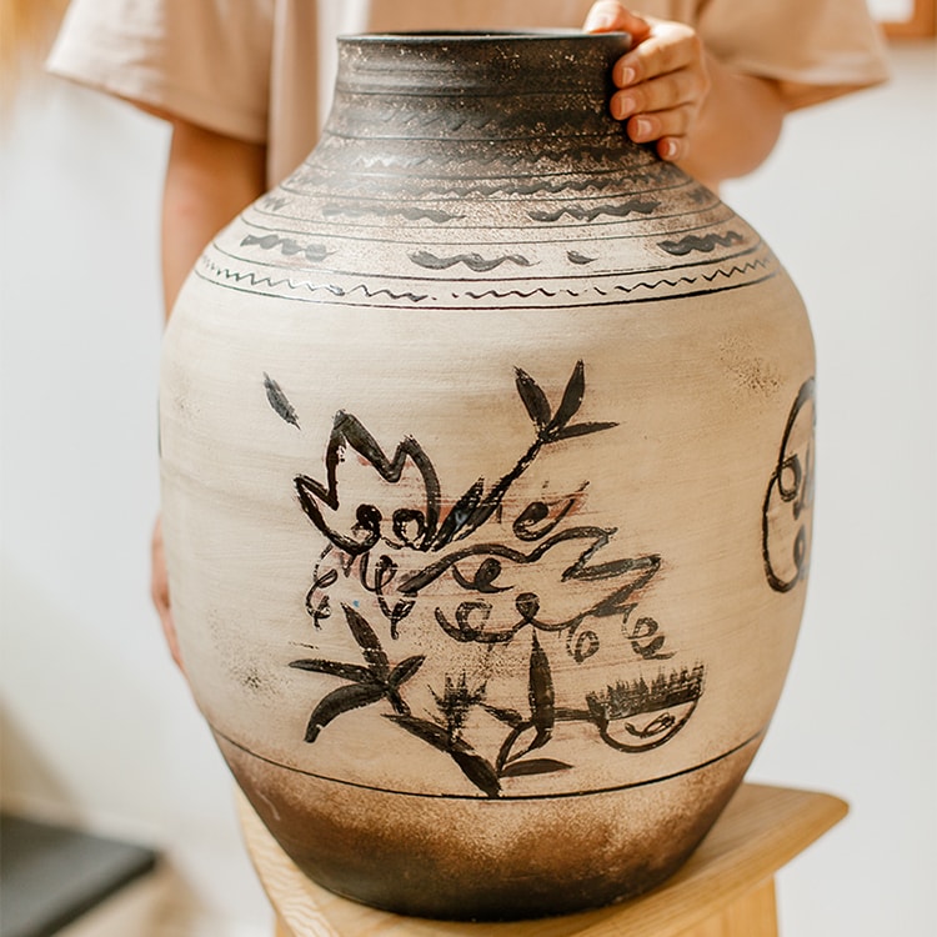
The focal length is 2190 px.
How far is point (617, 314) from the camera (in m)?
1.074
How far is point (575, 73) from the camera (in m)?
1.138
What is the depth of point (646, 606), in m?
1.084
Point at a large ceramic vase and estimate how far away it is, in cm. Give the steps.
Position in the image: (485, 490)
Endpoints: (479, 40), (491, 915)
Span in the image = √((491 − 479)² + (915 − 40)²) = 875 px
Physical span ≈ 44.0 cm
Distance from the camera = focal length × physical span ÷ span in the image = 2190 × 44.0 ÷ 875 = 110.1 cm
